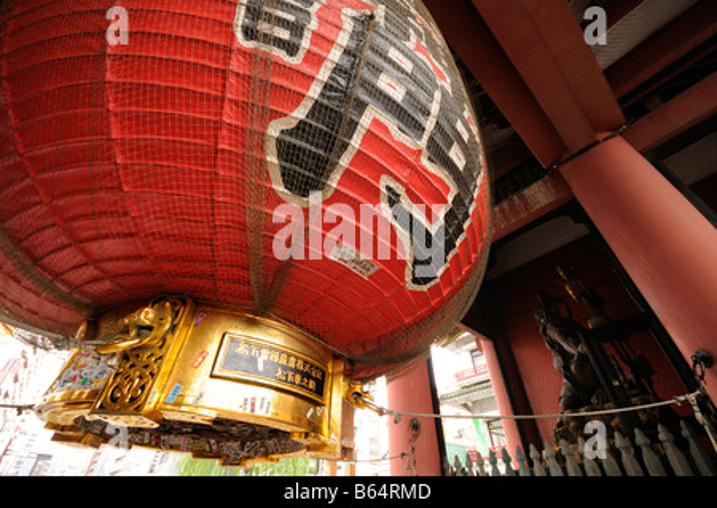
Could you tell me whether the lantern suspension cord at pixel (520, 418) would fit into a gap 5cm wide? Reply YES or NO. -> YES
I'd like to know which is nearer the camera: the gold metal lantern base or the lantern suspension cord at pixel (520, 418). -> gold metal lantern base
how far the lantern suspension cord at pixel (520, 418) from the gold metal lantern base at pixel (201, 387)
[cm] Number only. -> 207
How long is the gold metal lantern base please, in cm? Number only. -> 153
